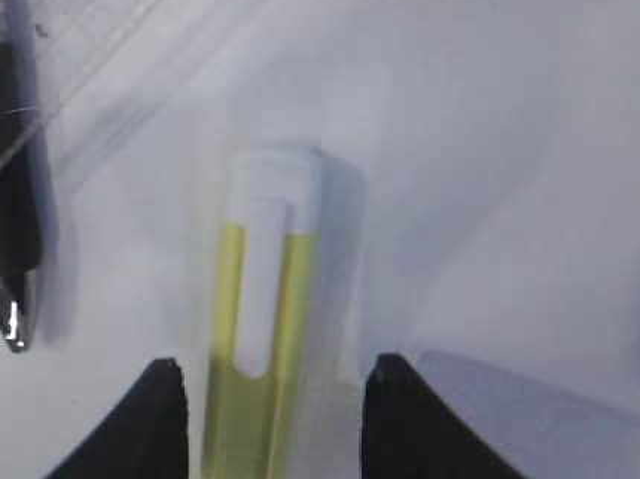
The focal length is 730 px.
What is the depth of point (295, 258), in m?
0.114
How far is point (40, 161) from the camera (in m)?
0.129
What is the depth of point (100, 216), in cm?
13.0
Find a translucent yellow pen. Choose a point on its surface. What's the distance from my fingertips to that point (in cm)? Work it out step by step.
Where the fingertips would meet: at (269, 377), depth ≈ 12.1 cm
Translucent yellow pen: at (250, 417), depth ≈ 12.4 cm
Forward = object depth - fingertip depth = 12.4 - 12.1 = 0.3 cm
Right of the fingertips ≈ -0.3 cm
Down from the fingertips ≈ 0.7 cm
Distance = √(forward² + right² + down²) = √(0.3² + (-0.3)² + 0.7²) = 0.8 cm
